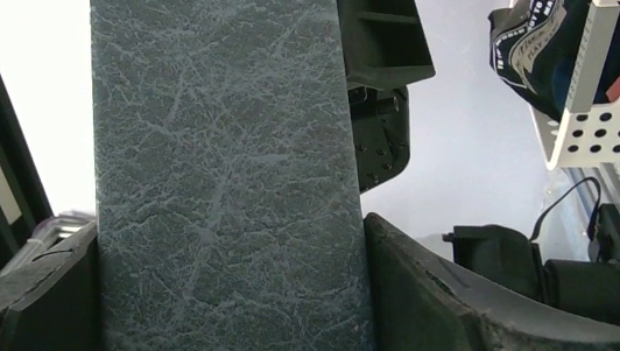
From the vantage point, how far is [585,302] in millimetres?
454

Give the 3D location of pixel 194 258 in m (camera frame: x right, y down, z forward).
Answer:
(-0.026, 0.018, 0.110)

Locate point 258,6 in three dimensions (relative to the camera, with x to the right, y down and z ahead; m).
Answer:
(-0.013, -0.042, 0.122)

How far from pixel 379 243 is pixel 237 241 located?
0.033 meters

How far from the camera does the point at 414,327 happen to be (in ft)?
0.317

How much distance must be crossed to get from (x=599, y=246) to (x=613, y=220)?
0.094ft

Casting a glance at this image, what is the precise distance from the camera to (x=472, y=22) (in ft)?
2.141

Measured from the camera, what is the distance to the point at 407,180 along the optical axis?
2.626ft

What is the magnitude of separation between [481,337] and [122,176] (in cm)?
7.9

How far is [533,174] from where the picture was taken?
30.13 inches

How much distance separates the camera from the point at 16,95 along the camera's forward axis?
84.4 centimetres

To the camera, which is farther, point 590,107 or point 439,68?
point 439,68

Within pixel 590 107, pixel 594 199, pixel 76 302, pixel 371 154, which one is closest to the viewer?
pixel 76 302

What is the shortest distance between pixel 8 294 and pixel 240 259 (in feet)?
0.157

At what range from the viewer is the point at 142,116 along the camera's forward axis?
4.46 inches

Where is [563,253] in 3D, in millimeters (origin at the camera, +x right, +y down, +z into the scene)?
(308, 95, 666)

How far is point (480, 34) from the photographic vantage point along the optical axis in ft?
2.166

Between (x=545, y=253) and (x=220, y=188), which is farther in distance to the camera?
(x=545, y=253)

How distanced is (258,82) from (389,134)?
0.243 meters

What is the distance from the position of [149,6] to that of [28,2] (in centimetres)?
77.2

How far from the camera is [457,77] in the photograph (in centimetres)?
69.6

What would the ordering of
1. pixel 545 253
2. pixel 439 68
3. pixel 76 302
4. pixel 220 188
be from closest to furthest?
pixel 76 302 < pixel 220 188 < pixel 439 68 < pixel 545 253
